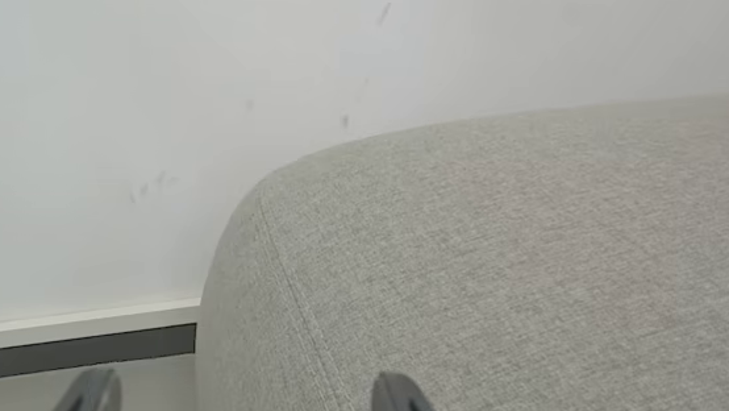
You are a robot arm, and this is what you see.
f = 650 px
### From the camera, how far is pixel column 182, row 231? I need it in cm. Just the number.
64.3

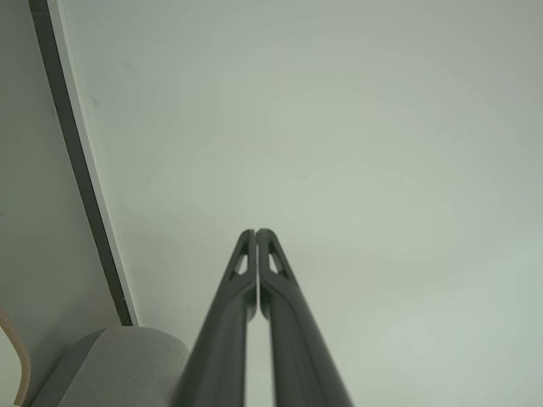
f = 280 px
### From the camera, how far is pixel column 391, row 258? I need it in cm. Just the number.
84.4

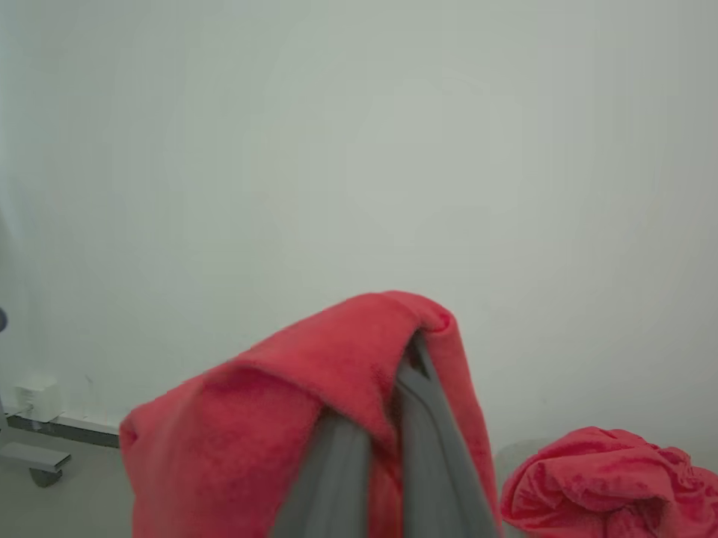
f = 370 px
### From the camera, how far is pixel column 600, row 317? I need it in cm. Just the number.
60.8

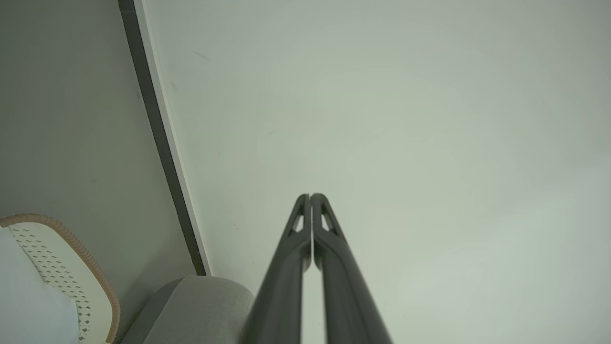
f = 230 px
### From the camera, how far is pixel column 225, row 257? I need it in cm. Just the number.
96.0

